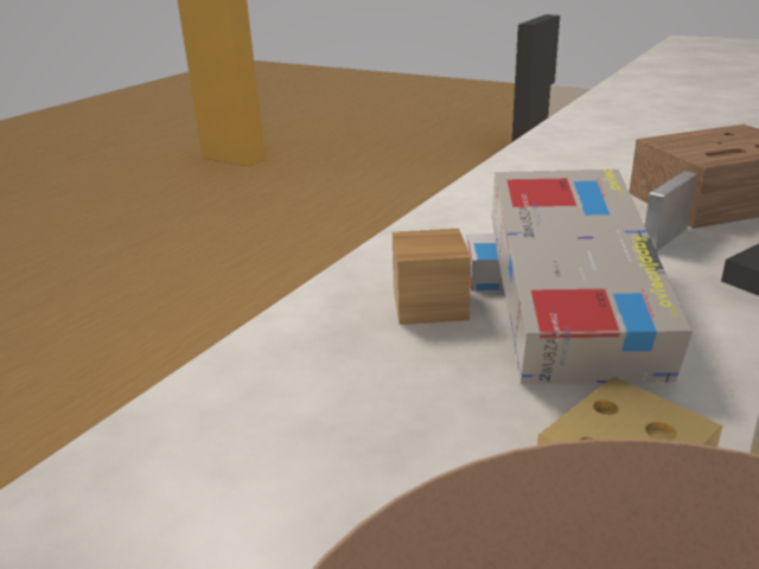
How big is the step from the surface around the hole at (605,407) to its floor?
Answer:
About 0.5 cm.
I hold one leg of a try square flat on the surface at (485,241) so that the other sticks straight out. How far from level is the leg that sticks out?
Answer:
About 90°.
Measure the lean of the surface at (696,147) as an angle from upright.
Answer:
About 90°.
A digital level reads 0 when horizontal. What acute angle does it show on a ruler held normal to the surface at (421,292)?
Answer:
About 0°.
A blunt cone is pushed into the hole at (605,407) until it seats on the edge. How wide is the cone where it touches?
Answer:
About 1.1 cm.
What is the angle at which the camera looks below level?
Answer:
About 28°.
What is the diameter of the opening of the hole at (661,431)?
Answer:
About 1.3 cm.
